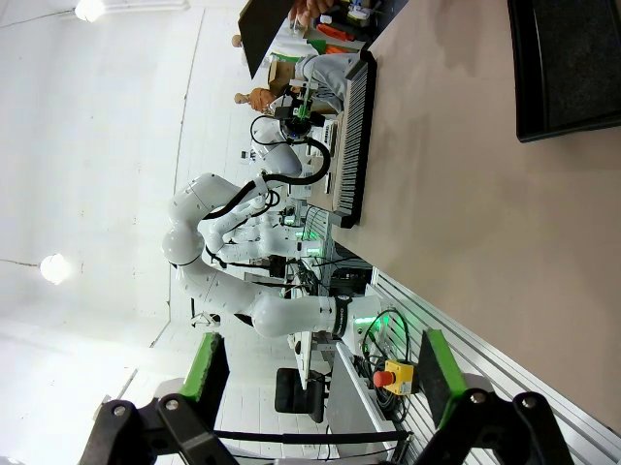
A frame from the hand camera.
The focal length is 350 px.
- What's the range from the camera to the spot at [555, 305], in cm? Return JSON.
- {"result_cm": 25.1}
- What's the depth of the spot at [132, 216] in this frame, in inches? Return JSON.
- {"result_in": 200.5}
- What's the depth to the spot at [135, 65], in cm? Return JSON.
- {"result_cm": 453.1}
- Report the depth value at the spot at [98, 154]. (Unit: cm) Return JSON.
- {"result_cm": 471.1}
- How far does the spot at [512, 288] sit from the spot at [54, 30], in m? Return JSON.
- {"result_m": 6.920}
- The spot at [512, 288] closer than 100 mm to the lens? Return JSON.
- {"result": false}
